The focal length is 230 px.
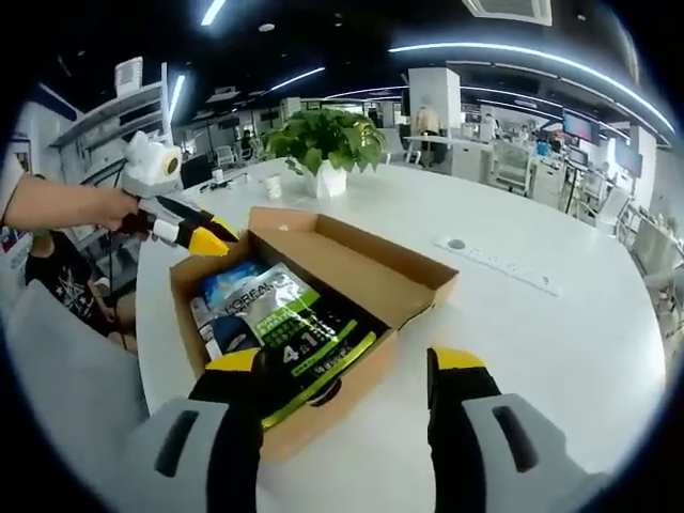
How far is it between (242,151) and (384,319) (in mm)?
6331

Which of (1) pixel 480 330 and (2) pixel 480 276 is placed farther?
(2) pixel 480 276

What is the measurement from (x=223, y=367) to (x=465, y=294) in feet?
1.10

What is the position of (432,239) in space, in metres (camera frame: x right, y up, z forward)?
(0.190, 0.028, 0.452)

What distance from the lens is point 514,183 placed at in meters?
2.09

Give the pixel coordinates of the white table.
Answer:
(556, 352)

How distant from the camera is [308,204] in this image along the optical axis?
0.68m

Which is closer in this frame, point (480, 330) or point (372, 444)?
point (372, 444)

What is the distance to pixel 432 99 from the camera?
409.9 centimetres

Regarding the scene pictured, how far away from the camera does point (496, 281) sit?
1.059 ft

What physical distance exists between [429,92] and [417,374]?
5.84m

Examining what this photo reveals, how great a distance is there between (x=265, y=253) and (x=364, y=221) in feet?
0.95

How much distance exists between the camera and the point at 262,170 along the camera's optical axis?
1.30 m

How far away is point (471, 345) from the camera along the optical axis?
233 millimetres

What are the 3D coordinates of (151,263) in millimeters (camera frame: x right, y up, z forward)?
(-540, -29, 466)

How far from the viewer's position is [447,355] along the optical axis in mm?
86

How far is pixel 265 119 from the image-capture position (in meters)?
5.65

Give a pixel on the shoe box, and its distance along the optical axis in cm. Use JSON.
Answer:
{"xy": [413, 286], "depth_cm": 29.8}
